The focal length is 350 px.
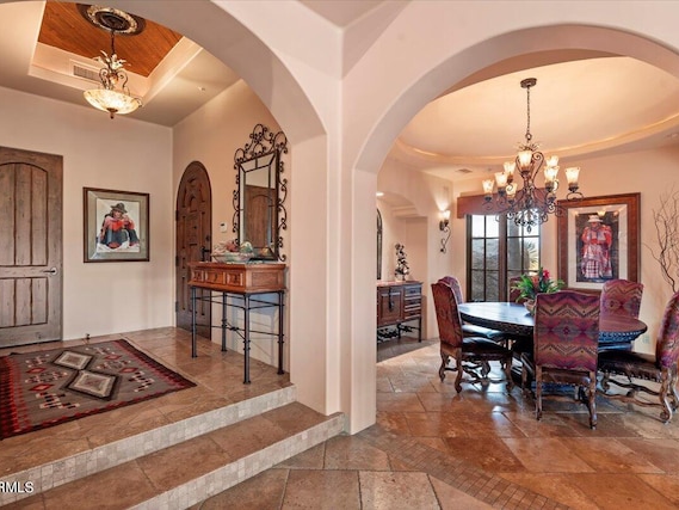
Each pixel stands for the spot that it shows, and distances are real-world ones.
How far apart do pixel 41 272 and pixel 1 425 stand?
8.97 ft

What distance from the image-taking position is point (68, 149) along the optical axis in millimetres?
4367

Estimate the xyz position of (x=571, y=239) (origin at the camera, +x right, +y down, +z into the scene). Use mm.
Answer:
(3560, -239, 5448)

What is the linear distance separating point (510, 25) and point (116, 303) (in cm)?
527

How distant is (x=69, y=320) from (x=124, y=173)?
2088 mm

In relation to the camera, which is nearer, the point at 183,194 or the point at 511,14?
the point at 511,14

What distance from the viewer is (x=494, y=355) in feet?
11.4

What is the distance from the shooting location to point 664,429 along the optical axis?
9.35 feet

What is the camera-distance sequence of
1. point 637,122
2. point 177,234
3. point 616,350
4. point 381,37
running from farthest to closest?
point 177,234, point 637,122, point 616,350, point 381,37

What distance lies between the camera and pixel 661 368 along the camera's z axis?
9.75 feet

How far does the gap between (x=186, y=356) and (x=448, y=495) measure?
2809 mm

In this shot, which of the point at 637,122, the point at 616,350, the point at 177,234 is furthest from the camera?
the point at 177,234

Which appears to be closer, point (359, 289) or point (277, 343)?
point (359, 289)

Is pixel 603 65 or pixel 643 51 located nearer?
pixel 643 51

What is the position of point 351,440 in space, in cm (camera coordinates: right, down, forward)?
(8, 134, 252)

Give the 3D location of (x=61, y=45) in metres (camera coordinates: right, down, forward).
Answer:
(-3.13, -2.35, 3.79)

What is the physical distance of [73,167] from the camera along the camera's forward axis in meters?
4.40

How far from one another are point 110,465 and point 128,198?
3.90 m

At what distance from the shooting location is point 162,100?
4.32 metres

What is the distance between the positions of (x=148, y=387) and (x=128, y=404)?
321mm

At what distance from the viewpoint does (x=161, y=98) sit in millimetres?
4254

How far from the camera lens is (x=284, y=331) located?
10.8 feet

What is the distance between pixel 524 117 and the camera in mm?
3994
